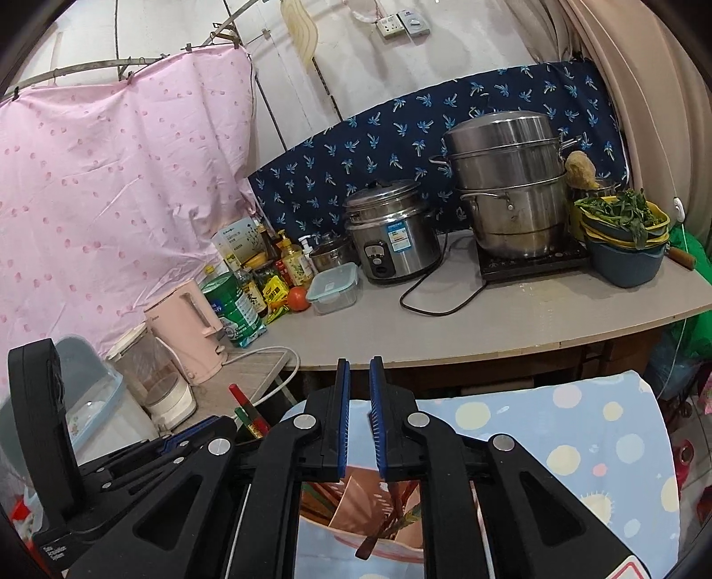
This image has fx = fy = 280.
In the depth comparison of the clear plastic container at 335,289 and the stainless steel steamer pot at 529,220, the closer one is the stainless steel steamer pot.
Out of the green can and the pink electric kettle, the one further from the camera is the green can.
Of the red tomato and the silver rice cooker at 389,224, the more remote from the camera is the red tomato.
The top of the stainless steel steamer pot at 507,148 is 0.356 m above the counter.
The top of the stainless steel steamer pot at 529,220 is 0.206 m above the counter.
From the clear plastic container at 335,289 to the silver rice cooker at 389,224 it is 0.222 m.
